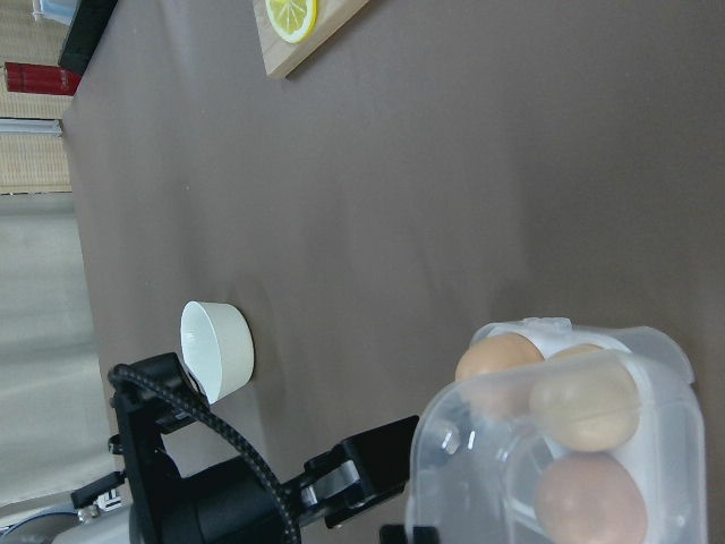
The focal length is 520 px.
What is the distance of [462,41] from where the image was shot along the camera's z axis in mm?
314

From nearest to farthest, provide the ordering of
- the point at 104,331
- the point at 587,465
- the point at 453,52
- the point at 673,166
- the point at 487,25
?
the point at 587,465, the point at 673,166, the point at 487,25, the point at 453,52, the point at 104,331

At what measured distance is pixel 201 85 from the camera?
620mm

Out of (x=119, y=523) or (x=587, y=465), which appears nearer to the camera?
(x=587, y=465)

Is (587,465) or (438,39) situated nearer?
(587,465)

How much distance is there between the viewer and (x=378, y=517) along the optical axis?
450 millimetres

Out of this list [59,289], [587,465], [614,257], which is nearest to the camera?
[587,465]

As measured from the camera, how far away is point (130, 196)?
0.916 metres

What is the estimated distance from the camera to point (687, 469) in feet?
0.714

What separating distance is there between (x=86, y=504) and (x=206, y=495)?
0.226 ft

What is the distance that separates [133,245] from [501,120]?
32.04 inches

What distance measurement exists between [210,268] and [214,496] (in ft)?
1.469

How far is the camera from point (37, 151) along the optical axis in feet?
5.517

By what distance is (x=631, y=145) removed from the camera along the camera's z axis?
0.807 feet

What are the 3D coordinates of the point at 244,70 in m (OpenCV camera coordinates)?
(-0.122, -0.203, 0.532)

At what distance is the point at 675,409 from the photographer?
0.695 ft

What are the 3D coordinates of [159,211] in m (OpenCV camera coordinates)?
(-0.314, -0.090, 0.803)

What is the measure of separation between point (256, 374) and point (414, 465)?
0.433 m

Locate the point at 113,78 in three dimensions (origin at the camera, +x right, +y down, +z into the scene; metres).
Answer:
(-0.430, -0.329, 0.899)

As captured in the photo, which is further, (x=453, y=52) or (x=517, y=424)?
(x=453, y=52)

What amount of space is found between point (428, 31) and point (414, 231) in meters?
0.130

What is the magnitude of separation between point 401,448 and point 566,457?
86 millimetres

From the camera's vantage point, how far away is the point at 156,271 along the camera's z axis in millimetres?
849
